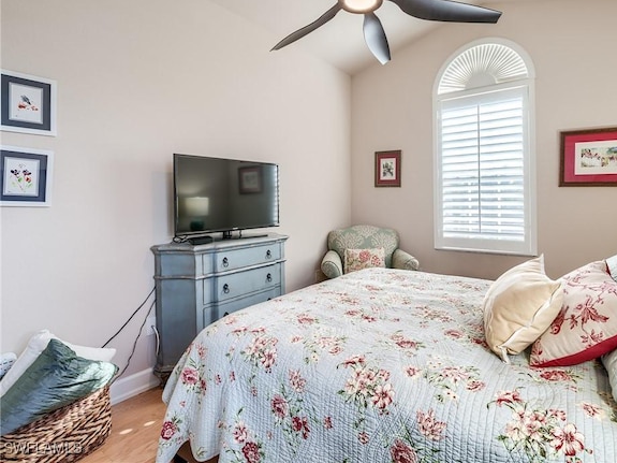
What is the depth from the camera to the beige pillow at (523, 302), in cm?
126.7
